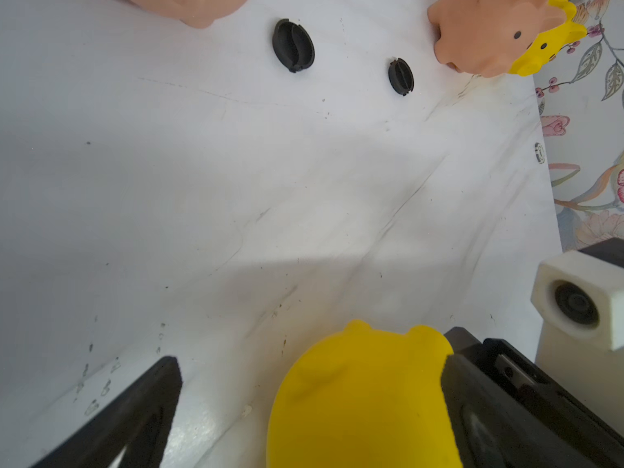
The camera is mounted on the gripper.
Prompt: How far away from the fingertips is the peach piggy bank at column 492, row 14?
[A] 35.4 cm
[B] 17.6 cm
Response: A

